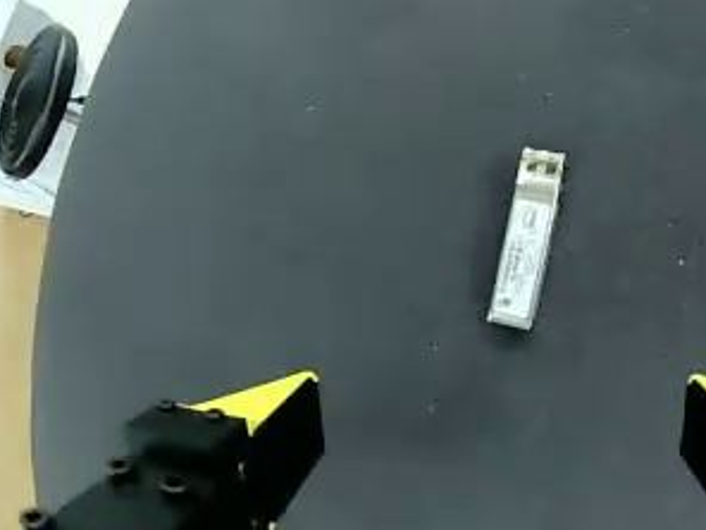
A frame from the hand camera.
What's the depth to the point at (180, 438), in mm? ~76 millimeters
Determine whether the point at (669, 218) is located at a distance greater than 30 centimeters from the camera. No
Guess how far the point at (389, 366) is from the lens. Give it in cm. ~17.1 centimeters
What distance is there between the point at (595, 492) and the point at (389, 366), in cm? ~8.1 centimeters
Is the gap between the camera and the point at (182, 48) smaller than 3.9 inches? No
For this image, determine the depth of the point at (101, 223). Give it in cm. ~25.3 centimeters
